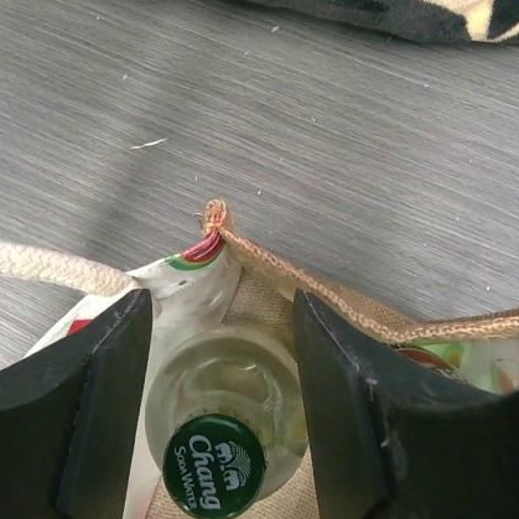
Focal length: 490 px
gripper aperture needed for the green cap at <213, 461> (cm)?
2.7 centimetres
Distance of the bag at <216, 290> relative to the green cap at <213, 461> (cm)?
7.1 centimetres
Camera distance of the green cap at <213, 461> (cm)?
12.3 centimetres
